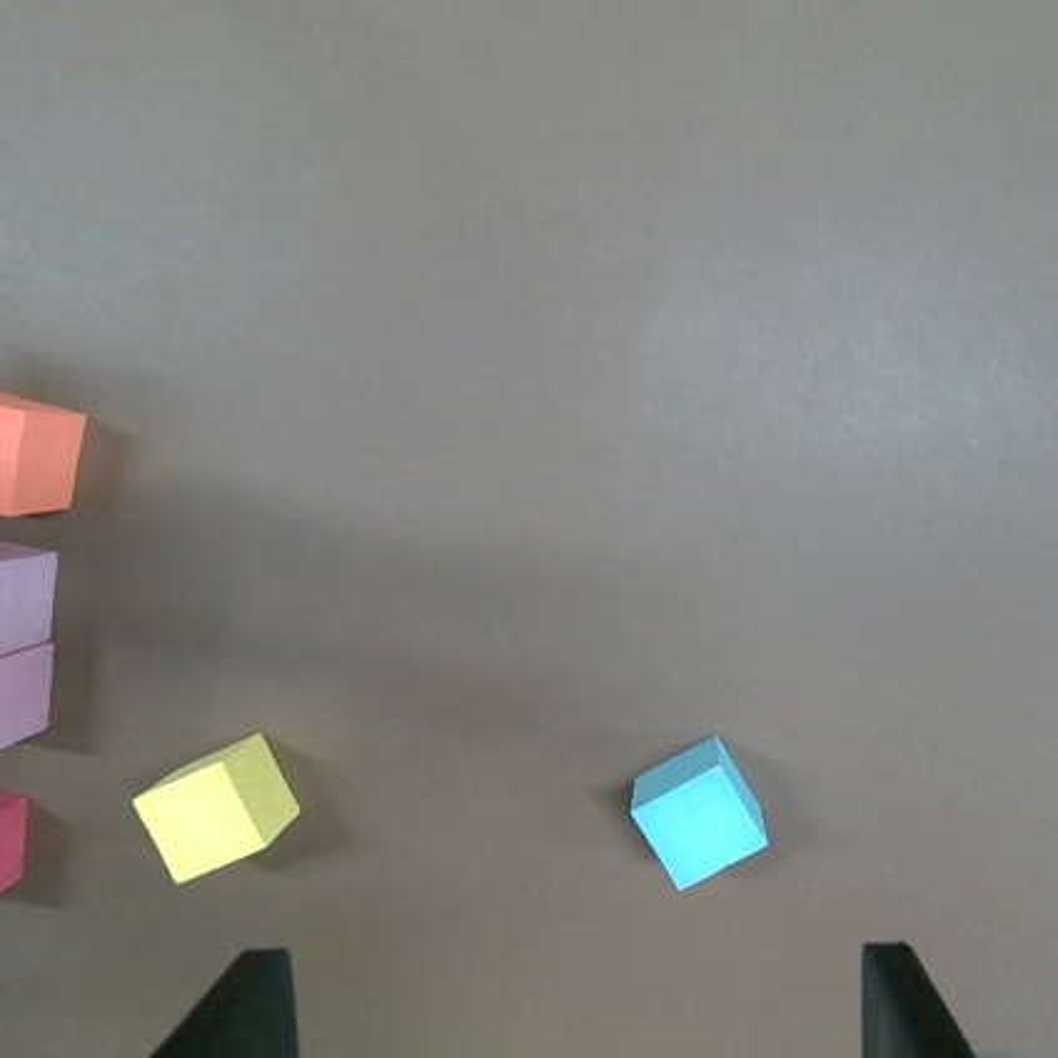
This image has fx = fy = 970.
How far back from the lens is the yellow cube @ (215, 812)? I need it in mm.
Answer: 579 mm
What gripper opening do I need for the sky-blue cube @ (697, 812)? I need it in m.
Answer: 0.067 m
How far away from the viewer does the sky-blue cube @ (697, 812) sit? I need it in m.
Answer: 0.571 m
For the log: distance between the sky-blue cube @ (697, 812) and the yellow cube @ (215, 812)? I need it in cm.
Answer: 29.0 cm
